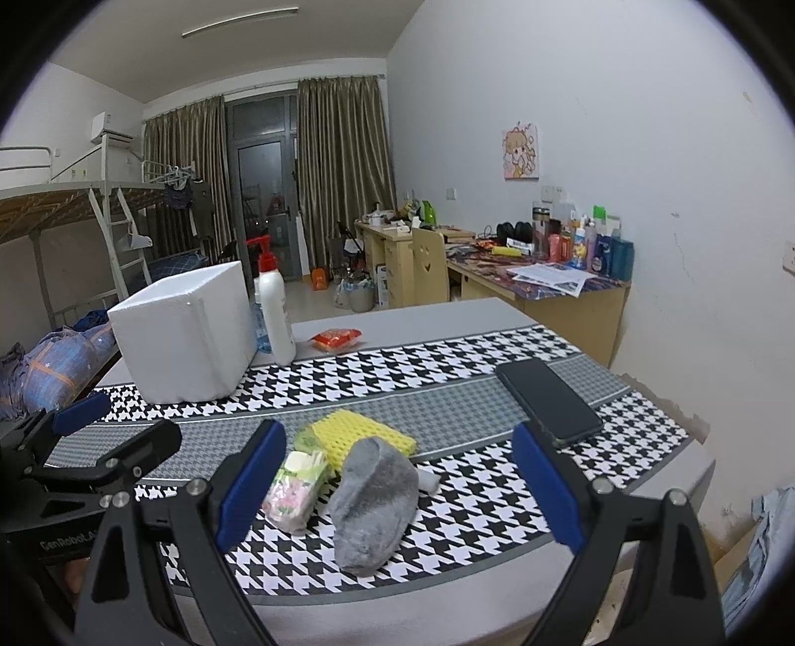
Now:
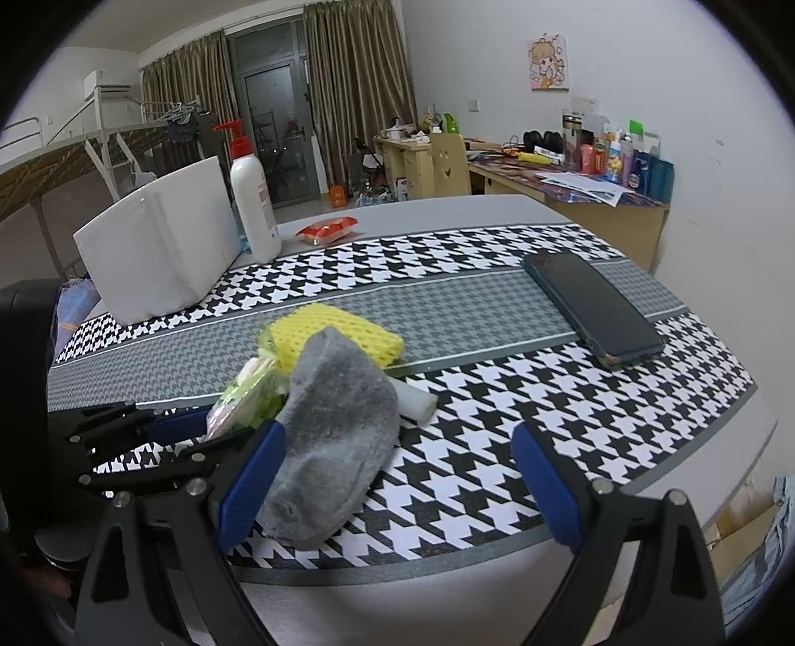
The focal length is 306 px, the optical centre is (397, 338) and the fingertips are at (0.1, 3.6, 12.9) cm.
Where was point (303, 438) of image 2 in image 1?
[363, 505]
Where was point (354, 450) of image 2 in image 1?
[394, 511]
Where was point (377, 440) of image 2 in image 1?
[407, 504]
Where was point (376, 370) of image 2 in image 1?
[407, 463]
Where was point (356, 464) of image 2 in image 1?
[396, 519]
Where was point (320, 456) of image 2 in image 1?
[373, 516]
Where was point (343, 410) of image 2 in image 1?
[388, 486]
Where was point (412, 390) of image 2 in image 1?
[424, 473]
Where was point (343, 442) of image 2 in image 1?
[387, 506]
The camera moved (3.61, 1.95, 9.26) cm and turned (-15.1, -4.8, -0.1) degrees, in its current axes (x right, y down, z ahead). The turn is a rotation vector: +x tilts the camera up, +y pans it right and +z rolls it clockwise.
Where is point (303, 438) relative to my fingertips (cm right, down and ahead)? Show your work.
Same point in image 1: (363, 505)
Lens distortion: large, but it mostly cancels out here
With the camera's turn undone = (363, 505) rotated by (15.1, 4.8, 0.1) degrees = (391, 411)
Shift in x = 391 − 303 = 88 px
Pixels from centre = 391 − 397 = -6 px
Depth = (focal length × move right − pixels from centre × move ahead) ÷ shift = (306 × 3.61 − (-6) × 9.26) ÷ 88 = (1104.66 − (-55.56)) ÷ 88 = 1160.22 ÷ 88 = 13.2 cm
Right of the camera ≈ -4.4 cm
Down from the camera ≈ 4.6 cm
From the fingertips = (right, down, depth) − fingertips = (-4.4, 4.6, 13.2) − (0.1, 3.6, 12.9) = (-4.5, 1.0, 0.3) cm
Between the fingers? maybe
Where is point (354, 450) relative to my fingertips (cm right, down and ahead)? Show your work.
Same point in image 1: (394, 511)
Lens distortion: large, but it mostly cancels out here
With the camera's turn undone = (394, 511) rotated by (15.1, 4.8, 0.1) degrees = (419, 417)
Shift in x = 419 − 354 = 65 px
Pixels from centre = 419 − 397 = 22 px
Depth = (focal length × move right − pixels from centre × move ahead) ÷ shift = (306 × 3.61 − 22 × 9.26) ÷ 65 = (1104.66 − 203.72) ÷ 65 = 900.94 ÷ 65 = 13.9 cm
Right of the camera ≈ -2.1 cm
Down from the camera ≈ 5.4 cm
From the fingertips = (right, down, depth) − fingertips = (-2.1, 5.4, 13.9) − (0.1, 3.6, 12.9) = (-2.2, 1.8, 1.0) cm
Between the fingers? no
